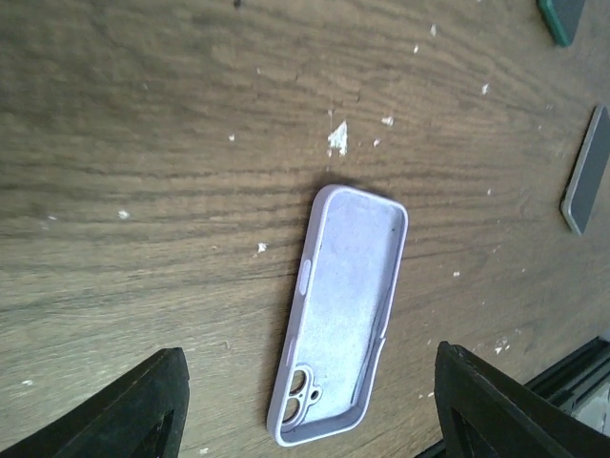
(1) From fingertips to the case at (x=356, y=231), what's the distance (centimetres)? Format: JSON
Solution: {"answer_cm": 14.3}
